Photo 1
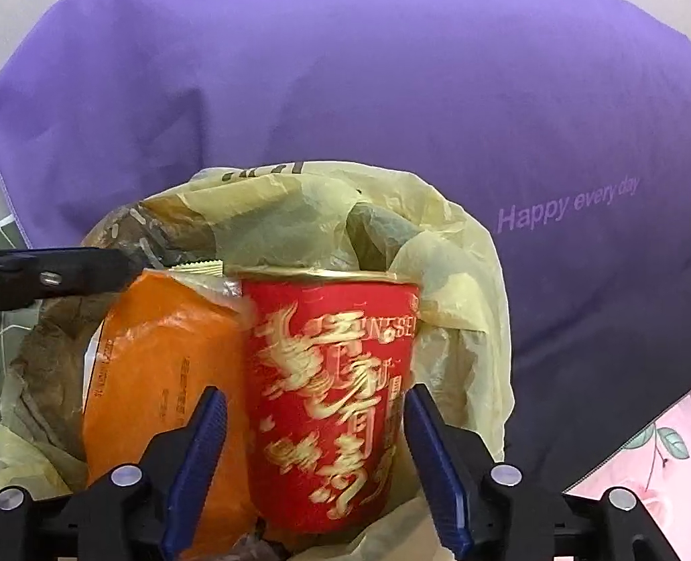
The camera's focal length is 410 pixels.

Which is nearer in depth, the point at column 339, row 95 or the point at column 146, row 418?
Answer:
point at column 146, row 418
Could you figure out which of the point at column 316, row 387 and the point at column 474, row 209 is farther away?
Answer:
point at column 474, row 209
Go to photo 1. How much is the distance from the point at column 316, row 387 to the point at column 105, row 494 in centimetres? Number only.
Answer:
6.6
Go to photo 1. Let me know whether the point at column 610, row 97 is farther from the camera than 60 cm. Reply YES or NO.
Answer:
NO
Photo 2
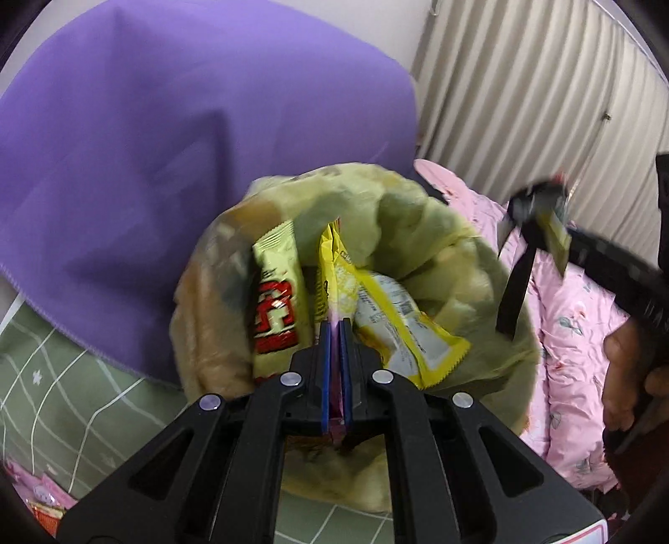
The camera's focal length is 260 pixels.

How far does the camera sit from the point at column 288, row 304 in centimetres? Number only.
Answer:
11.9
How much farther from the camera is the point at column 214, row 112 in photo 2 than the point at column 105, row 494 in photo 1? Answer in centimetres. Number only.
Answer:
7.1
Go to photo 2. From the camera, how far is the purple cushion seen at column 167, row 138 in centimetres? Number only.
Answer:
12.5
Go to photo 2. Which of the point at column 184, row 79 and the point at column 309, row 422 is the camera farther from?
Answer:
point at column 184, row 79
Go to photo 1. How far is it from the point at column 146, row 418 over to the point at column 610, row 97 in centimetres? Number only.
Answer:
50.1
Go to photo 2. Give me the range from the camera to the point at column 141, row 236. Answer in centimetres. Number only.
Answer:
13.8
